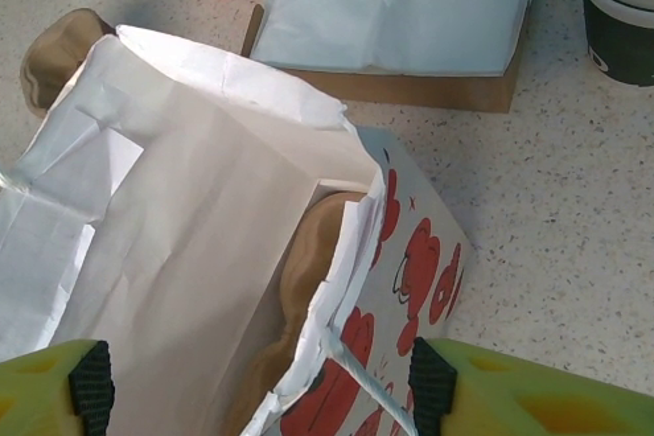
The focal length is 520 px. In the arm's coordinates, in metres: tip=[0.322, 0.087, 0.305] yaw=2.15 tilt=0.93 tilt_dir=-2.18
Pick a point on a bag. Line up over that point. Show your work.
Bag: at (184, 193)
Where the gripper would land: (459, 373)
Error right in the picture: about -0.105 m
Error up in the picture: about 0.089 m
Picture right, in the arm's axes = (cos(yaw), sin(yaw)) = (cos(2.15), sin(2.15)) = (-0.547, 0.837)
Picture up, in the arm's axes = (-sin(yaw), cos(yaw)) = (-0.837, -0.547)
Move = error right * picture right + error up * picture up = -0.105 * (-0.547, 0.837) + 0.089 * (-0.837, -0.547) = (-0.017, -0.137) m
Target = tip + move = (0.322, 0.087) + (-0.017, -0.137) = (0.305, -0.050) m
Length of the move = sqrt((-0.017)^2 + (-0.137)^2) = 0.138 m
Already lined up (within 0.02 m)? 0.138 >= 0.02, so no
